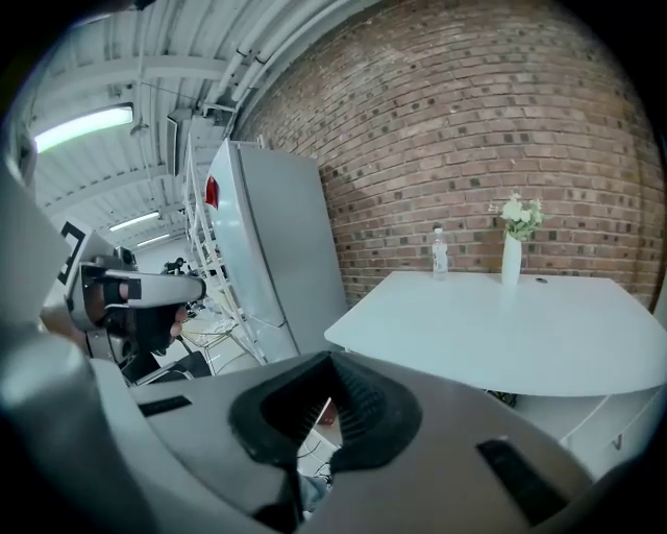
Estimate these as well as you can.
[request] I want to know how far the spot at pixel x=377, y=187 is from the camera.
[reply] Its depth is about 75.0 cm.
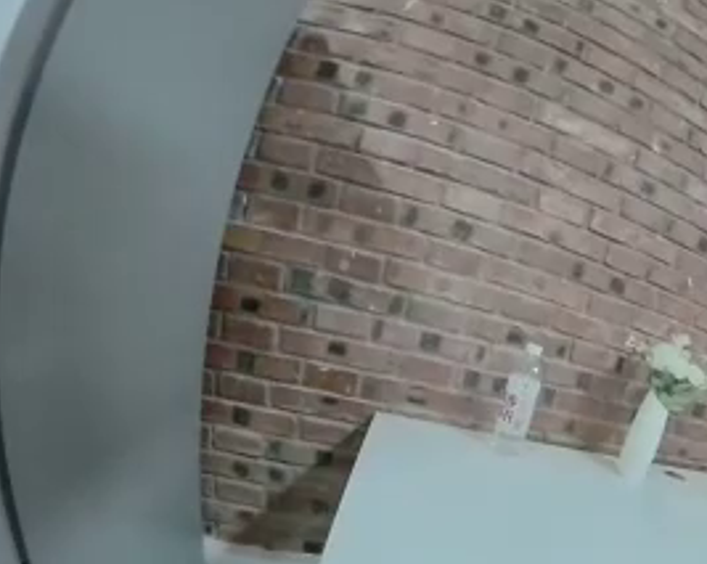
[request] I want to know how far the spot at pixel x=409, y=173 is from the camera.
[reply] Its depth is about 81.3 cm.
